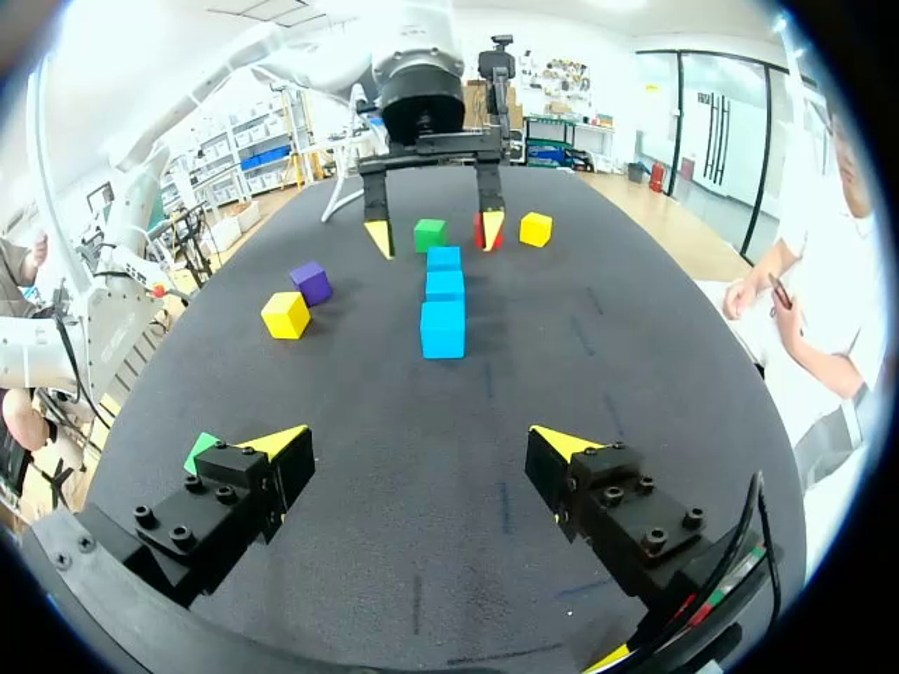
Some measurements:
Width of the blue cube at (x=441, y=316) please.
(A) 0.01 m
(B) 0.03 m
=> (B) 0.03 m
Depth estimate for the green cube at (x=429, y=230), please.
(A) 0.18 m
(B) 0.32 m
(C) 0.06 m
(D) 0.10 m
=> (B) 0.32 m
